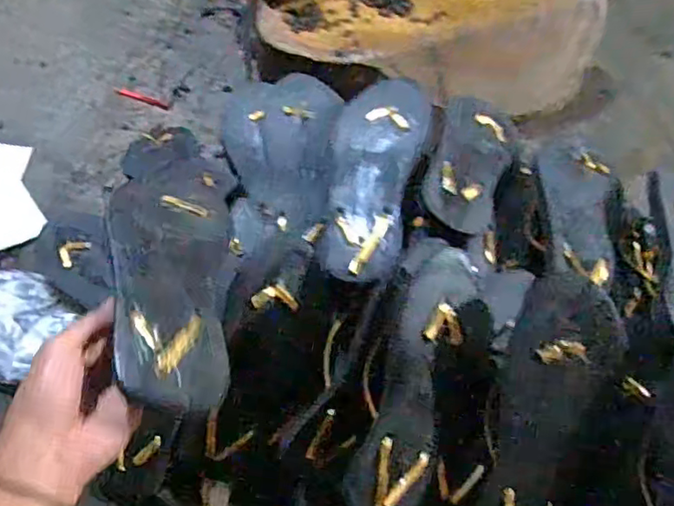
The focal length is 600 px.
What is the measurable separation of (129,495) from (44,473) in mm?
229

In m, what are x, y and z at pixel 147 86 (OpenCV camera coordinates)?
(-0.287, -0.247, 0.903)

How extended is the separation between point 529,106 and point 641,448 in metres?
0.417

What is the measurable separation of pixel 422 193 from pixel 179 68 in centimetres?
52.8

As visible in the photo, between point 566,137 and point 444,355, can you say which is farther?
point 566,137

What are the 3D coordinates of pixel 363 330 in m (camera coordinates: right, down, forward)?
(0.022, 0.070, 0.529)

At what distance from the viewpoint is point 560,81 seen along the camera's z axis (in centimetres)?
80.5

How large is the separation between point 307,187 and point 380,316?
162 millimetres

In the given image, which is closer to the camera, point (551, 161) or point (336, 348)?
point (336, 348)

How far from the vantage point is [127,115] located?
2.809ft

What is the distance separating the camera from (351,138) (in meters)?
0.612

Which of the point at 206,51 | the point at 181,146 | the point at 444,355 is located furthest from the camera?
the point at 206,51

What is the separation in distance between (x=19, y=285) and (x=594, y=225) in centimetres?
61.6

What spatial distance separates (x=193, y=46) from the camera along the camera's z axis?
0.956 meters

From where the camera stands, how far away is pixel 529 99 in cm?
75.9

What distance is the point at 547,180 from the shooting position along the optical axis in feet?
2.039

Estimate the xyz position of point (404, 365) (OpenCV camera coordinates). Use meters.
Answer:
(0.056, 0.095, 0.497)

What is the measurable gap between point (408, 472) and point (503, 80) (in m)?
0.504

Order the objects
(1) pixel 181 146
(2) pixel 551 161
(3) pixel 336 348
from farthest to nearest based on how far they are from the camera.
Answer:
(1) pixel 181 146 > (2) pixel 551 161 > (3) pixel 336 348

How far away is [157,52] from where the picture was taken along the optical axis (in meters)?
0.944

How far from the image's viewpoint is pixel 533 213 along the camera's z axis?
0.593 metres

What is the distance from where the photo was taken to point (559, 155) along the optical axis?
652 mm

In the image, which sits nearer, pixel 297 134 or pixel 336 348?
pixel 336 348
